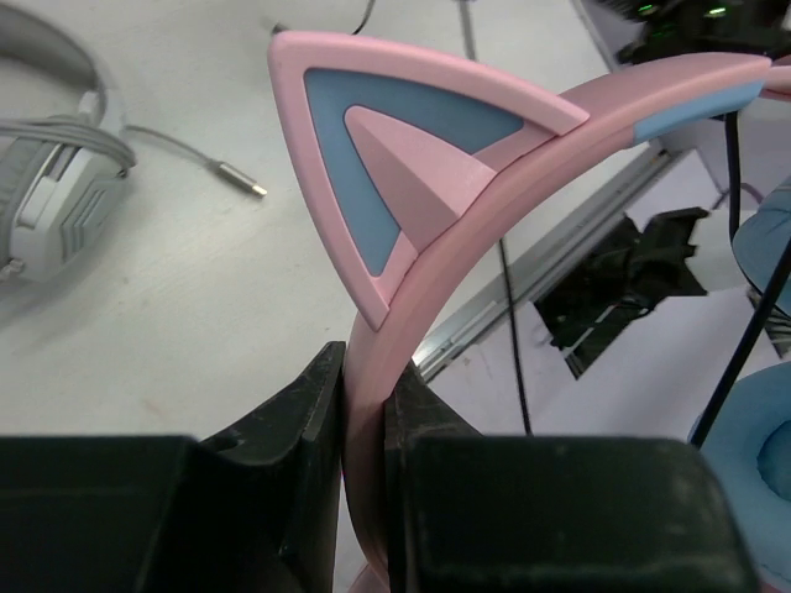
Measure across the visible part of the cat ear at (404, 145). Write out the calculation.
Actual size ≈ 4.0 cm
Opposite edges: (291, 32), (467, 208)
Size in the image = √((467 - 291)² + (208 - 32)²) = 249 px
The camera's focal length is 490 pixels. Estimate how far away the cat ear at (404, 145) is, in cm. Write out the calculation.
Distance = focal length · actual size / size in the image = 490 · 4.0 / 249 = 7.9 cm
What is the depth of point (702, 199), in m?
0.710
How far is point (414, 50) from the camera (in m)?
0.076
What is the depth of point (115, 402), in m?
0.385
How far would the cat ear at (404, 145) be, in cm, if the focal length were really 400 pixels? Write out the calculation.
Distance = focal length · actual size / size in the image = 400 · 4.0 / 249 = 6.4 cm
